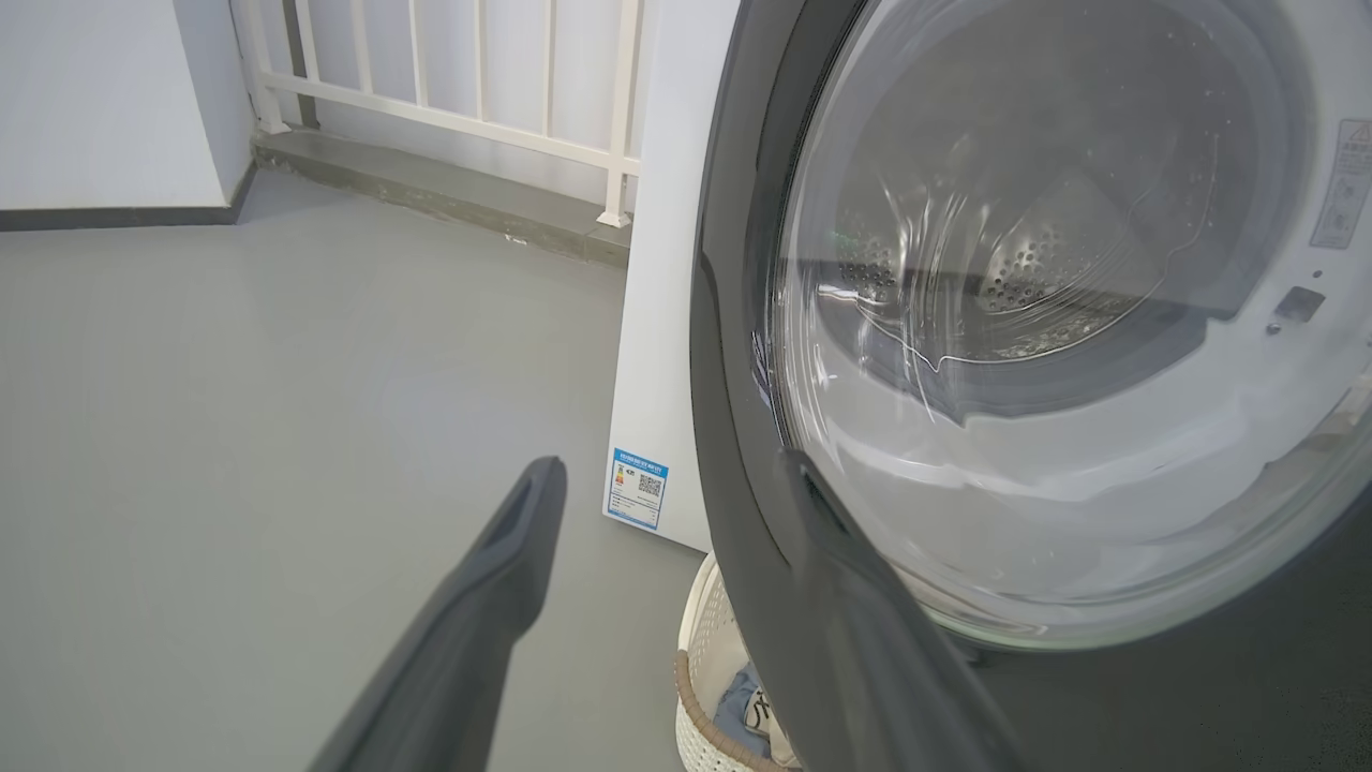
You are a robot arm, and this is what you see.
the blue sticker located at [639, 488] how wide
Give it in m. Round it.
0.06 m.

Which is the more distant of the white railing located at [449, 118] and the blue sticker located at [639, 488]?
The white railing.

